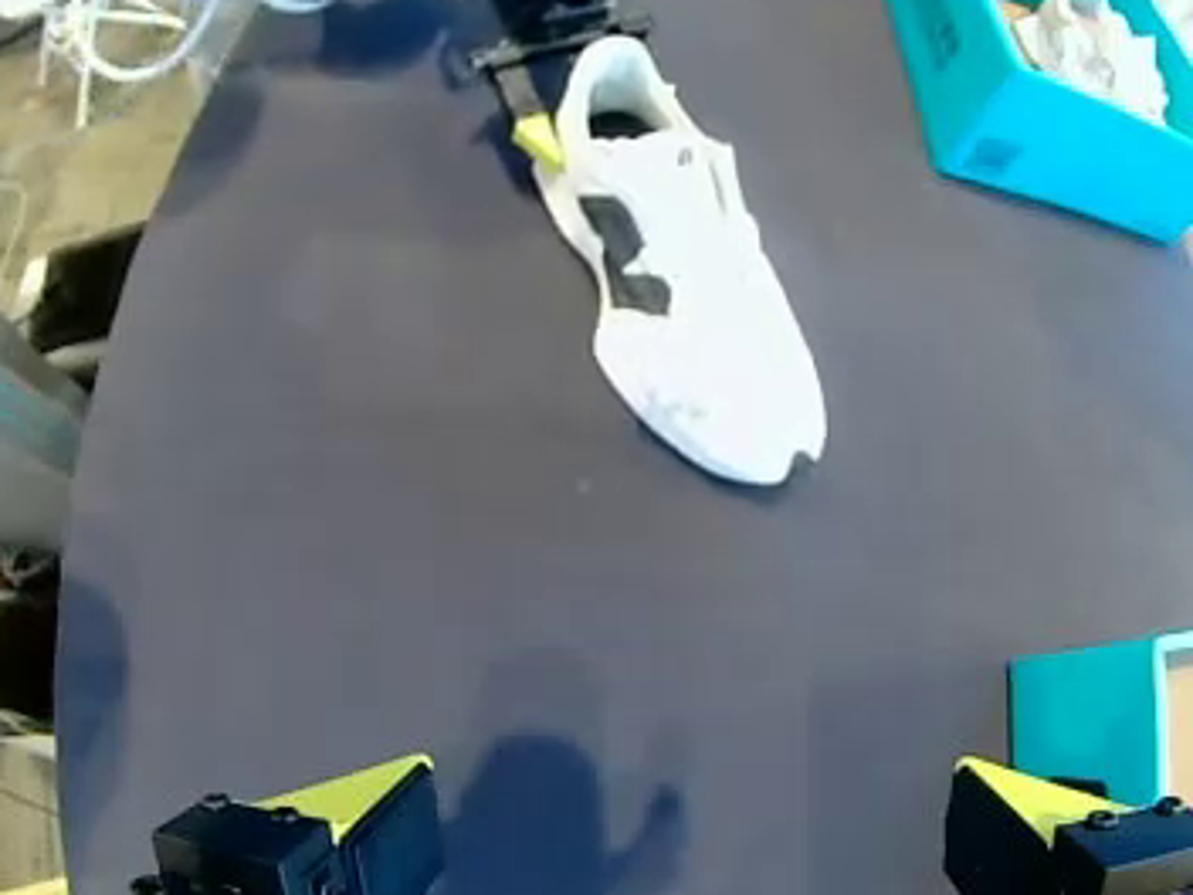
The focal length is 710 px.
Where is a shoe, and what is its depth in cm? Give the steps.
Position in the image: (699, 340)
Edge pixels: (599, 295), (757, 234)
Apparent span = √((757 − 599)² + (295 − 234)²) = 169 px
True span ≈ 10.1 cm
Depth = focal length × true span / apparent span = 710 × 10.1 / 169 = 42.4 cm
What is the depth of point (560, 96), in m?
0.417
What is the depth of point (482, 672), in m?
0.384
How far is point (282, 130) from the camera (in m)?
0.440
